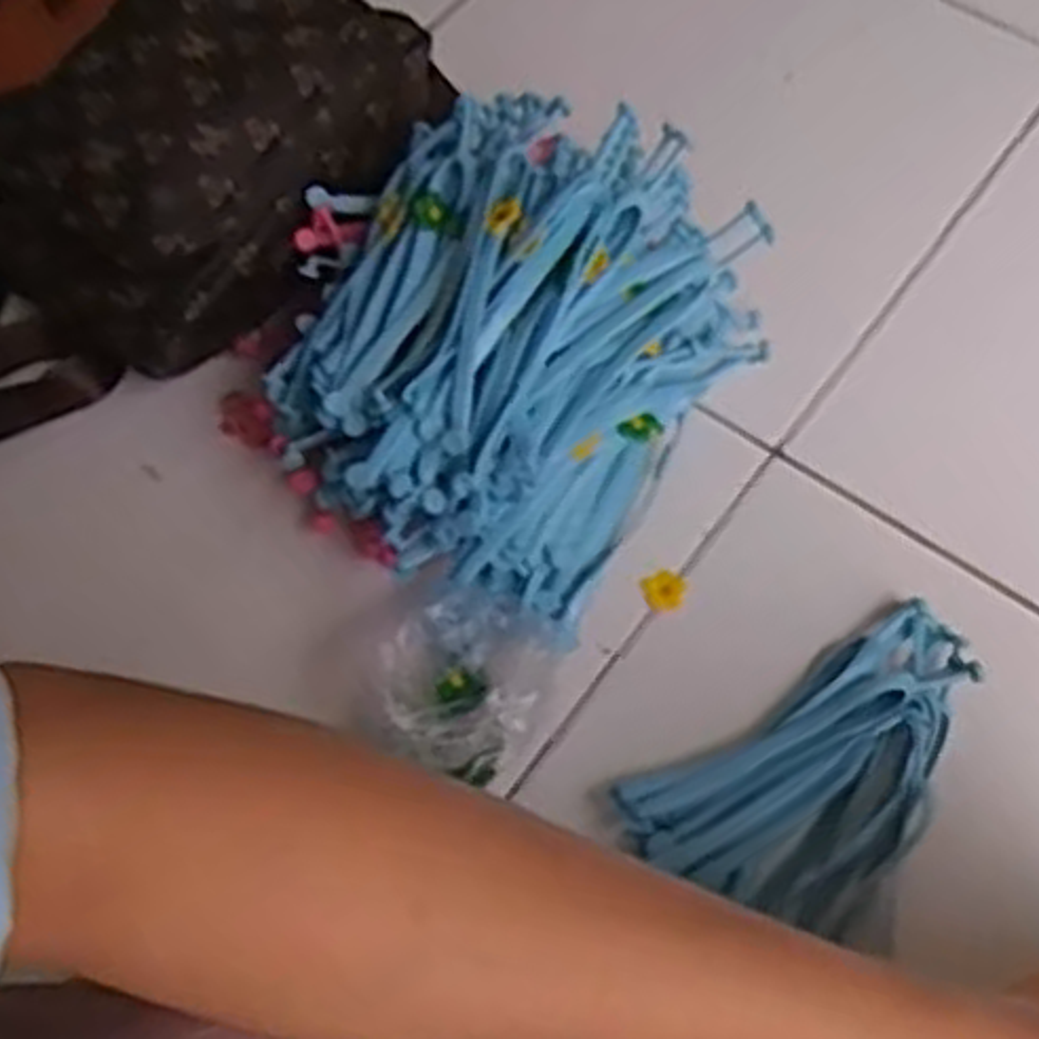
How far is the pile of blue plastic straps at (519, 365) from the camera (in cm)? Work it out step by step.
Opposite edges: (674, 131), (381, 540)
Real size ≈ 27.8 cm
Apparent size = sqrt((674 - 381)^2 + (540 - 131)^2) = 503 px
Focal length ≈ 1330 px
Depth = focal length * real size / apparent size = 1330 * 27.8 / 503 = 73.5 cm
